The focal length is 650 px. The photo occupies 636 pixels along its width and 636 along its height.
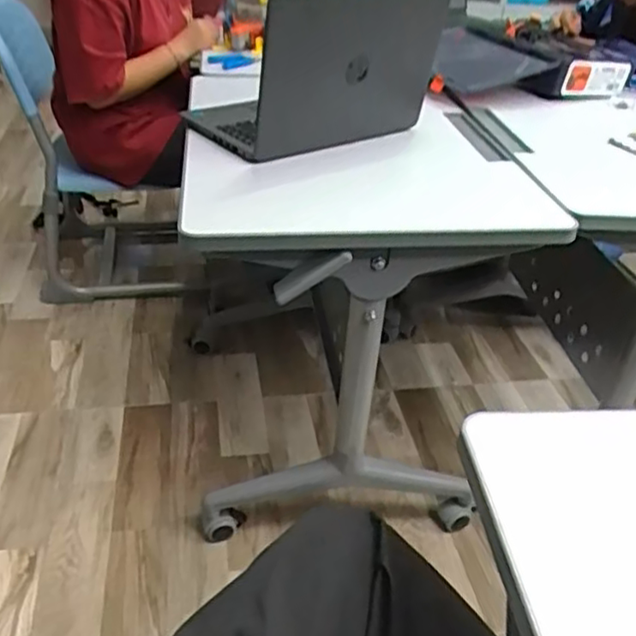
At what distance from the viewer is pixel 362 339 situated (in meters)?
0.925

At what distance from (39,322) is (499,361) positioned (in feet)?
3.973

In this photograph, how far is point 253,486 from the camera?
3.643 feet

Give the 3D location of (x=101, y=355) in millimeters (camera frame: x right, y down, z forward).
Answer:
(-528, 91, 1600)

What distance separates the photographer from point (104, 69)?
1.345 m

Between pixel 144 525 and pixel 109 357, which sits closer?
pixel 144 525

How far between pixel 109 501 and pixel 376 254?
760 mm

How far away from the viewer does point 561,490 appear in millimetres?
533

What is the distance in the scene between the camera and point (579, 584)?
532mm

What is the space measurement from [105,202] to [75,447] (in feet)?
3.986

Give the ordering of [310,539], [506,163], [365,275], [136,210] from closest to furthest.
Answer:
[310,539] → [365,275] → [506,163] → [136,210]

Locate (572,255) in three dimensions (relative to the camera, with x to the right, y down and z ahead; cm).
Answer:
(49.6, -12.3, 127.4)

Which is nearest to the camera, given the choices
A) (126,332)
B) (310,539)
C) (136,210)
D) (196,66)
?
(310,539)

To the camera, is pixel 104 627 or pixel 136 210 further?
pixel 136 210

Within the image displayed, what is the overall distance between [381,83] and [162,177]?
0.789m

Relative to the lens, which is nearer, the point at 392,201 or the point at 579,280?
the point at 392,201

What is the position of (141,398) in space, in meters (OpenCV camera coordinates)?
(-0.387, 0.177, 1.442)

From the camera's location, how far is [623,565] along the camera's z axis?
525 millimetres

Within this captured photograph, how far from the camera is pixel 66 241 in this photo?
2140 mm

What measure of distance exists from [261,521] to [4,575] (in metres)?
0.424

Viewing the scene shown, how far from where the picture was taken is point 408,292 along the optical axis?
5.186 ft

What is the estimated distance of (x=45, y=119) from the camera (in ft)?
6.517

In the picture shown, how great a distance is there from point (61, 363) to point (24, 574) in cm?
58.9
